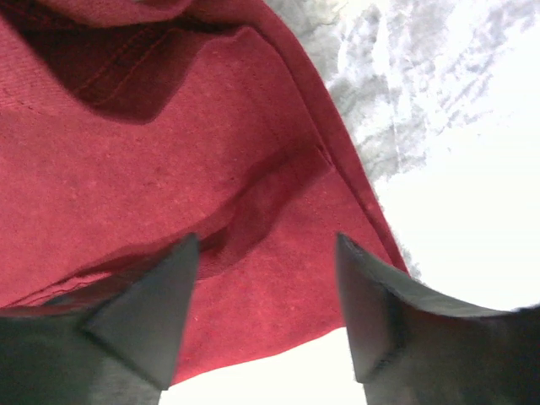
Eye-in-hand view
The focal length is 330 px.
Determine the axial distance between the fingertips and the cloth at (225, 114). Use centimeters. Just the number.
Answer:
4.5
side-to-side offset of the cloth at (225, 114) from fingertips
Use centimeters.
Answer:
left: 1.8
